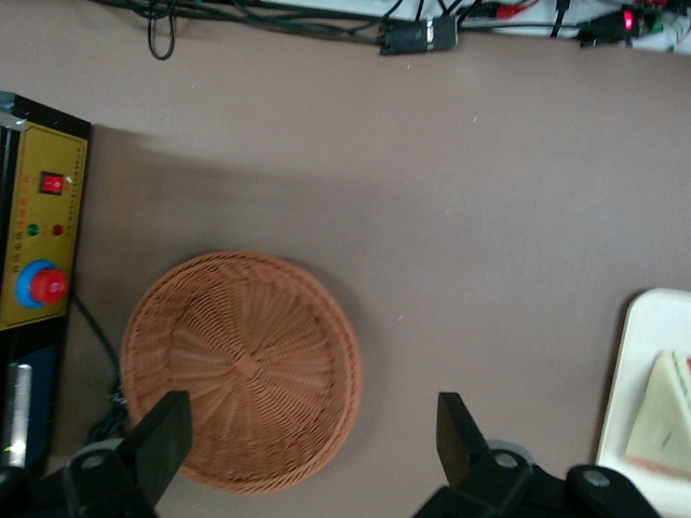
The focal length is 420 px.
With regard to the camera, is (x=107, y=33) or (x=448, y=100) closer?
(x=448, y=100)

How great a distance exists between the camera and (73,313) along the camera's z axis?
1.849ft

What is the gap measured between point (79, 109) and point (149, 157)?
0.114 metres

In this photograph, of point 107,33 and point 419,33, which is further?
point 107,33

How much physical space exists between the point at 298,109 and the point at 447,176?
202 mm

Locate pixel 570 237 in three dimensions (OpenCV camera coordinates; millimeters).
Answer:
(266, -32, 498)

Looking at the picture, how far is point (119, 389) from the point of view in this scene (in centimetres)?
54.1

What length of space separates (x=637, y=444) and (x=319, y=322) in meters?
0.408

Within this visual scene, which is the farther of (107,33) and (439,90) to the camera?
(107,33)

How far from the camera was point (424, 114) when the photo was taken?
1.661 feet

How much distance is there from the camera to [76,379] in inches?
22.44

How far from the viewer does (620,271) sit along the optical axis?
1.623 feet

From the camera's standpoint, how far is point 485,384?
20.39 inches

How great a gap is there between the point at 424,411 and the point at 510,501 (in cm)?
46.2

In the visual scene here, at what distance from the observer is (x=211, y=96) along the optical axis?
53.0cm

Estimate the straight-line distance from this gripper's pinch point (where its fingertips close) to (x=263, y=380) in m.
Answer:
0.389

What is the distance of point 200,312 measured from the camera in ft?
1.754

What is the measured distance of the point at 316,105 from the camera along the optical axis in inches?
20.39

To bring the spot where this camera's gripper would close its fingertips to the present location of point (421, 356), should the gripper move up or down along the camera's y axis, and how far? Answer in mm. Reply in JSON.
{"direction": "down", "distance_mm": 63}

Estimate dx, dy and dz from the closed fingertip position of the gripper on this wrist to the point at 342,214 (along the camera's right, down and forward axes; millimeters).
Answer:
(5, -115, 359)

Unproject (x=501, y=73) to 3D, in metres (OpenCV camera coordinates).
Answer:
(0.182, -0.227, 0.495)

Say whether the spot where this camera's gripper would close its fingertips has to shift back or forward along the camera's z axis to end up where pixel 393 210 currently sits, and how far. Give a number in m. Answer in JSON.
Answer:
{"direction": "forward", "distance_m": 0.353}

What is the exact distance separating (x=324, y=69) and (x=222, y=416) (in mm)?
458

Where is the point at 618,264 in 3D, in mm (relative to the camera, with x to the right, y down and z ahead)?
(321, 0, 495)

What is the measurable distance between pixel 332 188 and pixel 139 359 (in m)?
0.319
